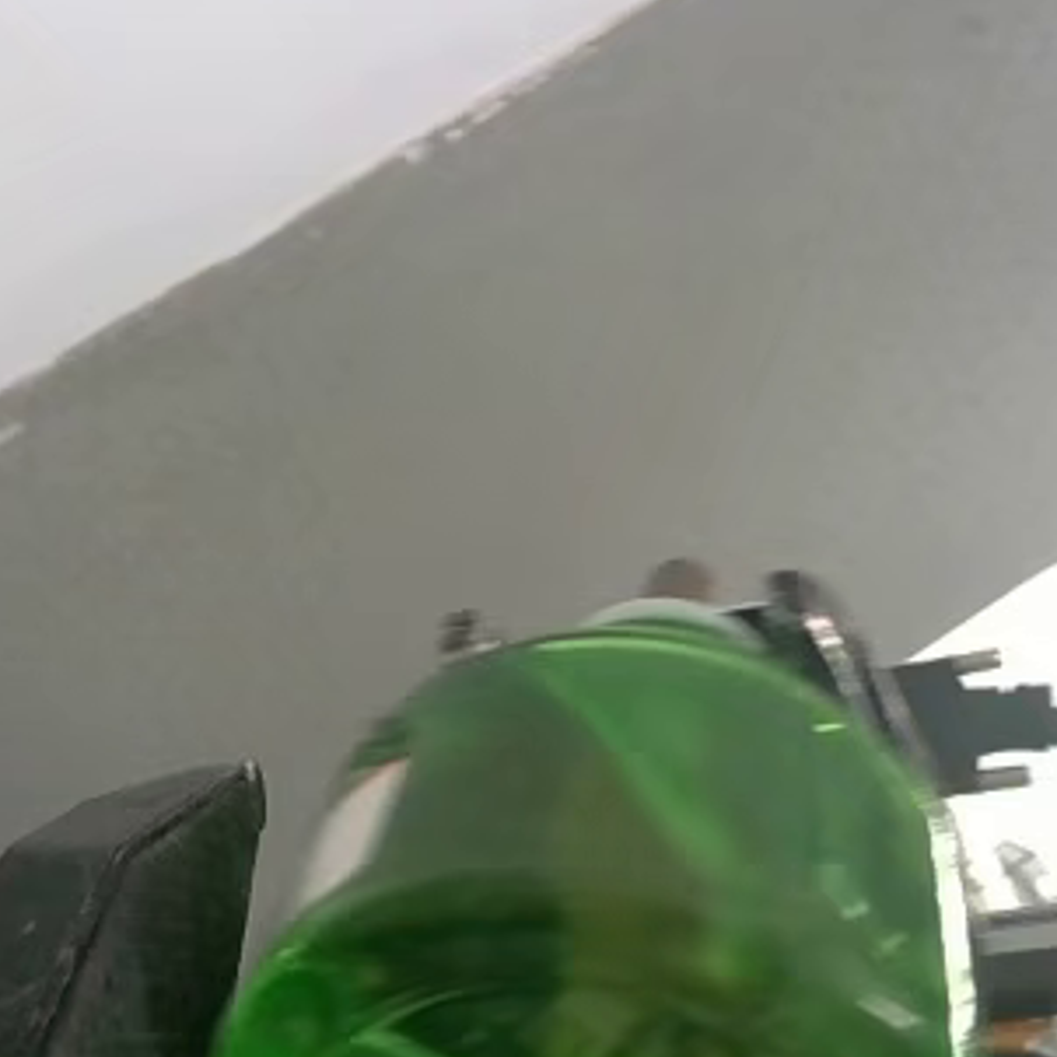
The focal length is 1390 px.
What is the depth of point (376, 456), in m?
0.708
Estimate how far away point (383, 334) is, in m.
0.687
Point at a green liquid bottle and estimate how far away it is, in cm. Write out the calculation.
Location: (610, 1013)
Edge pixels: (214, 1049), (971, 993)
Span in the image = sqrt((971 - 214)^2 + (1049 - 993)^2) = 759 px
Physical span ≈ 4.1 cm
Distance = focal length * physical span / span in the image = 1390 * 4.1 / 759 = 7.5 cm
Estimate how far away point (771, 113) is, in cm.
68.5
